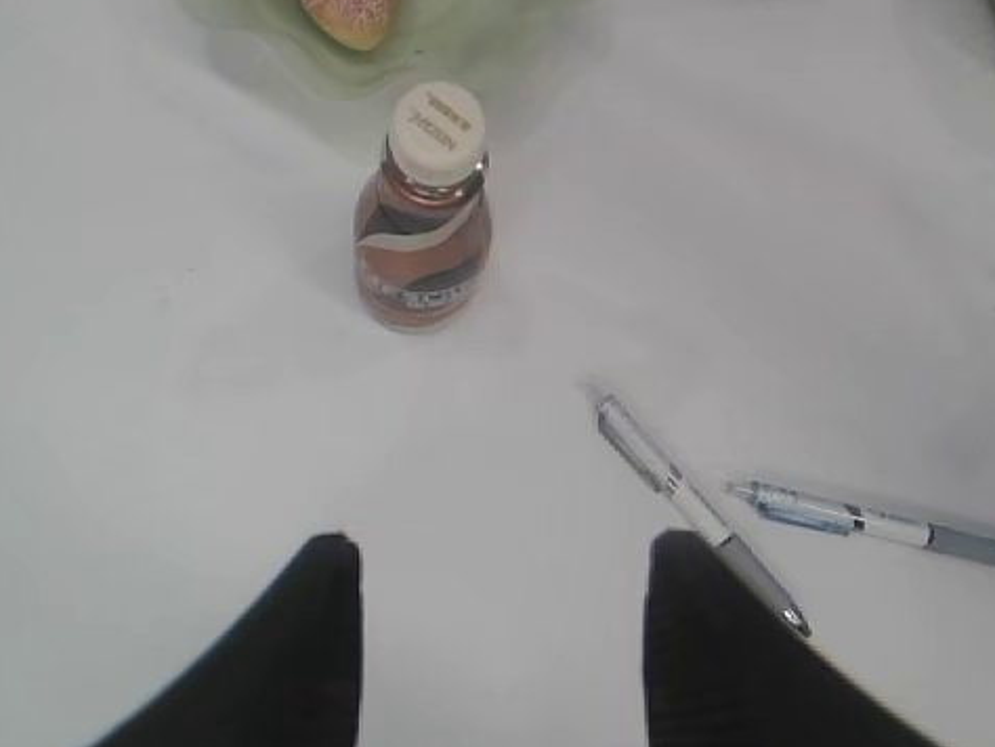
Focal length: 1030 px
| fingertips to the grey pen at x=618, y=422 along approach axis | 331 millimeters |
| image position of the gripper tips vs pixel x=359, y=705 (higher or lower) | higher |
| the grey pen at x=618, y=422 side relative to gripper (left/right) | right |
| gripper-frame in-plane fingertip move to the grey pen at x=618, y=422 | right: 57 millimeters, down: 137 millimeters |
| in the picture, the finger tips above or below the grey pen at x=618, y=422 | below |
